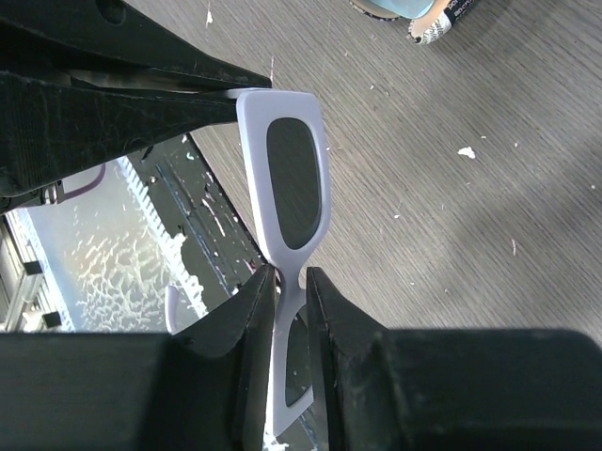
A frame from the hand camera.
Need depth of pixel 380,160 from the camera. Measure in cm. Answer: roughly 26.8cm
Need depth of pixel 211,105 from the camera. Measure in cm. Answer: roughly 13.1cm
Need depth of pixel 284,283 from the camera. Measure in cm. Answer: roughly 13.9cm
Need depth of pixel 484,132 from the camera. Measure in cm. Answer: roughly 22.4cm
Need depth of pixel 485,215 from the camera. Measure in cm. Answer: roughly 23.0cm
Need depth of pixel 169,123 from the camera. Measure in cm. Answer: roughly 11.7cm
